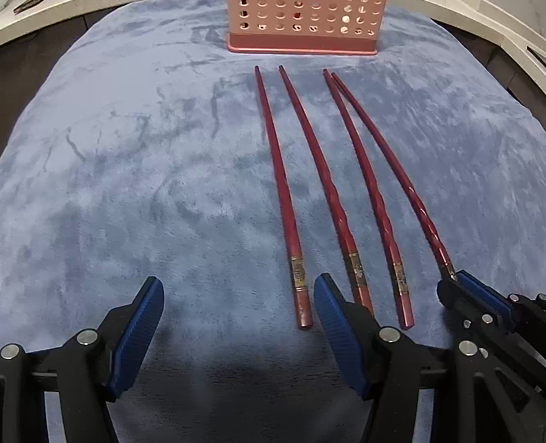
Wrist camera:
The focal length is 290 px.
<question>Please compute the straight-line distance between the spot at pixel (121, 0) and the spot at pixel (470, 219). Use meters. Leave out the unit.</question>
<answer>0.602</answer>
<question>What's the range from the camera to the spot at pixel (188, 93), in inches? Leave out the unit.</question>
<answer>9.1</answer>
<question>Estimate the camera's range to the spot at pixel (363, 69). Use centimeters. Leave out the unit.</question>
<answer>26.9</answer>
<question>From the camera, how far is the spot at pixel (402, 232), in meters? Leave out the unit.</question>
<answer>0.177</answer>
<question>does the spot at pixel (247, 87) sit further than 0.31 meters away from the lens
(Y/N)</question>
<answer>N</answer>
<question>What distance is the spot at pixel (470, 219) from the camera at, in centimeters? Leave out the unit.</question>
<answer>18.6</answer>
